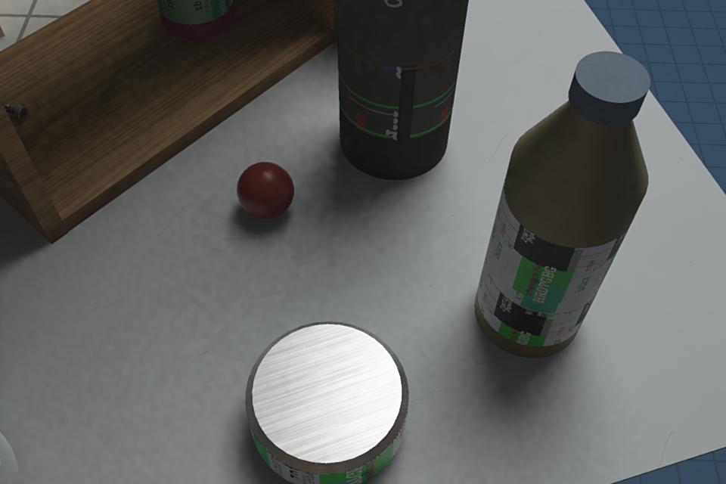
the can @ <327, 404> to the ball @ <265, 190> dist (m)	0.15
the can @ <327, 404> depth from viewpoint (m)	0.40
depth at the ball @ <265, 190> (m)	0.48
depth to the bottle @ <565, 210> (m)	0.34
pixel <494, 188> or pixel <392, 60> nearer camera	pixel <392, 60>
pixel <285, 203> vs pixel <284, 349> farther	pixel <285, 203>
camera depth of pixel <396, 268> (m)	0.49
est. distance pixel <284, 349> to pixel <494, 188> (m)	0.19
